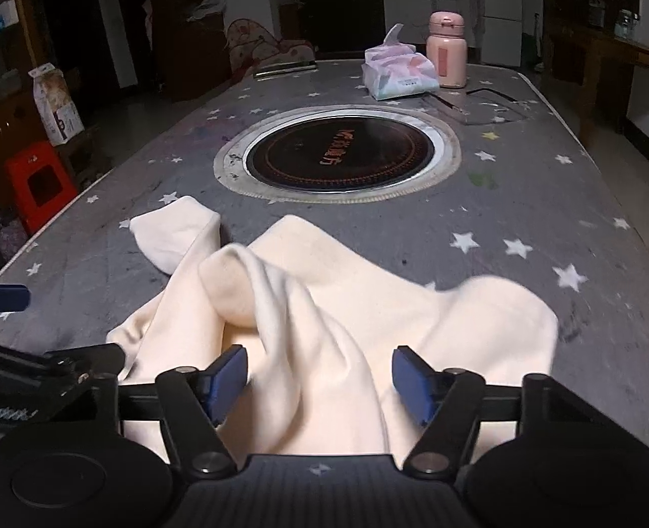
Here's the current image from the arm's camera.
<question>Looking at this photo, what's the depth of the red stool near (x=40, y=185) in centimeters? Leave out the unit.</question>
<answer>147.8</answer>
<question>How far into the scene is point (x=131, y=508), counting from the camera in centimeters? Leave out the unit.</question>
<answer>4.0</answer>
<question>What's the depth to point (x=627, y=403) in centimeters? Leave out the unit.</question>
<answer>16.1</answer>
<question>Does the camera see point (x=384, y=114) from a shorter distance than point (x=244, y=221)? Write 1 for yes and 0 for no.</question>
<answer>0</answer>
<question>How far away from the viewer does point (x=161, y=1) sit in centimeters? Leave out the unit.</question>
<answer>270.9</answer>
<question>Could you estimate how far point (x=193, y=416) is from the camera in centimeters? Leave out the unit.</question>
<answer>7.1</answer>
